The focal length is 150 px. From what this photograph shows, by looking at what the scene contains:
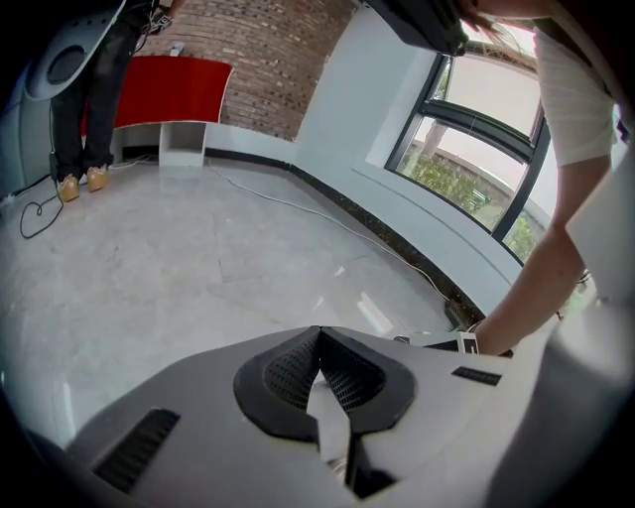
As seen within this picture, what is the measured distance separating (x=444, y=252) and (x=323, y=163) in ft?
3.85

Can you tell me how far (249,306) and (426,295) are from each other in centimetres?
69.3

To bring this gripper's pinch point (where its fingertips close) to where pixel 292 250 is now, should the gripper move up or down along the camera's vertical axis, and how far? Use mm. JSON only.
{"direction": "up", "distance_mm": 61}

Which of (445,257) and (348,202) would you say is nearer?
(445,257)

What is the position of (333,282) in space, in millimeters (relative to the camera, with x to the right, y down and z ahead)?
(46, 86, 430)

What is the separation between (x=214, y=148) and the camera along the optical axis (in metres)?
1.13

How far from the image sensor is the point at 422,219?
70.8cm

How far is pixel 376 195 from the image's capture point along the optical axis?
905 millimetres

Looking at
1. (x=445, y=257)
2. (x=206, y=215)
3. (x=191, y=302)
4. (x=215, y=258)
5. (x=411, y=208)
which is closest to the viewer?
(x=191, y=302)

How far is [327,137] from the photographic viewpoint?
1161 millimetres

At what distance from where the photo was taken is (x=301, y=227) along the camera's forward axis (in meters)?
0.62

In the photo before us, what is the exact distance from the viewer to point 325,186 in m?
1.25

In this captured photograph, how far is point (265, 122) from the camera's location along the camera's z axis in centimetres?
124.6

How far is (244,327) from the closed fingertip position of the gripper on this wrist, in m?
0.21

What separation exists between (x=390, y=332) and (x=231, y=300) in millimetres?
393

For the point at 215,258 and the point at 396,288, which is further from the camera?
the point at 396,288

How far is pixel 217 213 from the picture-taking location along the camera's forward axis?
19.05 inches

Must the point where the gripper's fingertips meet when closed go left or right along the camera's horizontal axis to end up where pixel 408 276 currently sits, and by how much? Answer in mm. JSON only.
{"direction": "right", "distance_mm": 424}

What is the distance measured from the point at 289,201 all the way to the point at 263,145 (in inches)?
45.52

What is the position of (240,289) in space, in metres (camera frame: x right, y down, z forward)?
(-0.168, 0.079, 0.299)

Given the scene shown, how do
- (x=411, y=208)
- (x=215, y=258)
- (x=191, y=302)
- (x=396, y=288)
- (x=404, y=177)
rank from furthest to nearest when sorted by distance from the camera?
(x=404, y=177) → (x=411, y=208) → (x=396, y=288) → (x=215, y=258) → (x=191, y=302)

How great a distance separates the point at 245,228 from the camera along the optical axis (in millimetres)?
476

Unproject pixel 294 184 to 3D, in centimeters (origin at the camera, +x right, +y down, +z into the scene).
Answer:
(-20.6, -59.2, 121.0)

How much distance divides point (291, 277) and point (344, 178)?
3.256ft

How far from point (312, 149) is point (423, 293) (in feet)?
5.06

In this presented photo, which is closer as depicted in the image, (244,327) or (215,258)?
(244,327)

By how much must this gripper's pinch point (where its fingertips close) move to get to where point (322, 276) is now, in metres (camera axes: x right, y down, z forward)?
(0.006, 0.016, 0.324)
